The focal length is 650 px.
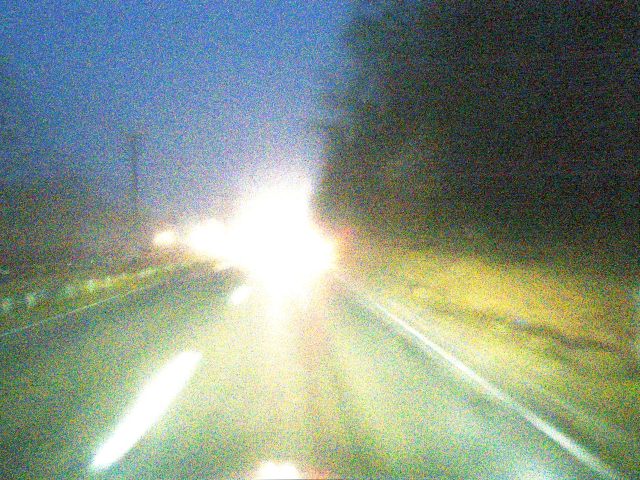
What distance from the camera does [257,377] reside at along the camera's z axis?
7100mm

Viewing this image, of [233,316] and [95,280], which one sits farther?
[95,280]

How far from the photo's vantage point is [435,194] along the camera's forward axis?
102ft

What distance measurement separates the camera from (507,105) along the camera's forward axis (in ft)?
66.7

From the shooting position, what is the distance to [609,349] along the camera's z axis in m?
7.58

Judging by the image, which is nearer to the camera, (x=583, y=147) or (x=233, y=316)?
(x=233, y=316)

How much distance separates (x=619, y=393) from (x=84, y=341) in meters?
7.60

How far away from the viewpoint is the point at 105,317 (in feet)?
43.0

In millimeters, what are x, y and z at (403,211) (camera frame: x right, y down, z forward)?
(5286, -1731, 40943)

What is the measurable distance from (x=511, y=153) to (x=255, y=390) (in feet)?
56.7

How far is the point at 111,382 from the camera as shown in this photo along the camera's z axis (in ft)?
22.3

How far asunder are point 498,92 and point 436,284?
7.03 meters

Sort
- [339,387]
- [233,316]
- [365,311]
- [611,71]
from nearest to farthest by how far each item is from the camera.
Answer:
[339,387] → [233,316] → [365,311] → [611,71]

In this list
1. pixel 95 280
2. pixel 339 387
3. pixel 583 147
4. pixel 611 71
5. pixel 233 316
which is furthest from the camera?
pixel 95 280

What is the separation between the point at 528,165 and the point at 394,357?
1329 cm

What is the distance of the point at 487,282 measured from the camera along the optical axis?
49.3 ft

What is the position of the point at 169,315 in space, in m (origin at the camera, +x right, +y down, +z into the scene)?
(-3.01, 1.44, 12.89)

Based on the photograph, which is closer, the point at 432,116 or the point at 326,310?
the point at 326,310

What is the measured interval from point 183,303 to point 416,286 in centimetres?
676

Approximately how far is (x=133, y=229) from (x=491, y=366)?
91.0 feet

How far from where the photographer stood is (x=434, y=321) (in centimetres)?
1167

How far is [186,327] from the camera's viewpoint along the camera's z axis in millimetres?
11113

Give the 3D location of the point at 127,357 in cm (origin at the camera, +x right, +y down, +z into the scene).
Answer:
(-252, 146, 840)
